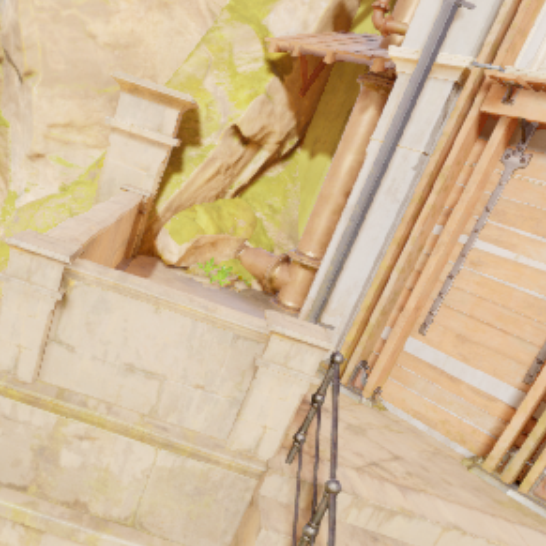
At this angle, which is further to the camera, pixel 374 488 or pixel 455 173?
pixel 455 173

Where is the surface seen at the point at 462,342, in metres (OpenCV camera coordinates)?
(1.97, 0.82, 7.06)

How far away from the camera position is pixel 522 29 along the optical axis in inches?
276

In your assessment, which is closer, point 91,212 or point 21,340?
point 21,340

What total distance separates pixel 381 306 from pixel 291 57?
5889 mm

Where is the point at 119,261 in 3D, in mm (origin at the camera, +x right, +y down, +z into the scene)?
(-2467, -161, 9435)

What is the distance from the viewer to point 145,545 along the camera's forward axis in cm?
470

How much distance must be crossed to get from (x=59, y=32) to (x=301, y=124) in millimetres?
4590

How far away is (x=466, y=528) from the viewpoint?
498cm

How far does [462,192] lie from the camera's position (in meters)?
7.29

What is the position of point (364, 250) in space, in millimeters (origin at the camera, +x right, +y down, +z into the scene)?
(1011, -194, 7730)

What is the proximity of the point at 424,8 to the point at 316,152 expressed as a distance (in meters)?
4.78

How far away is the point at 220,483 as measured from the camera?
4.81 metres

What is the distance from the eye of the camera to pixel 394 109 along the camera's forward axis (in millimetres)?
7723

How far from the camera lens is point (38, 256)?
4.31 m

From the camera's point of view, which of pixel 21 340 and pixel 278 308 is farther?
pixel 278 308

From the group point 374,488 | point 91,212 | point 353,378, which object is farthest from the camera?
point 353,378

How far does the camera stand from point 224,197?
11497 mm

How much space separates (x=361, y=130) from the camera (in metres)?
10.3

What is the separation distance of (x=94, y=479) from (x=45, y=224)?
7075 mm

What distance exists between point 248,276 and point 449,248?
4.83 meters

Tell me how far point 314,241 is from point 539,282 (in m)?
4.40

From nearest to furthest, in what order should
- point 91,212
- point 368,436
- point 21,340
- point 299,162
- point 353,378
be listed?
1. point 21,340
2. point 368,436
3. point 91,212
4. point 353,378
5. point 299,162
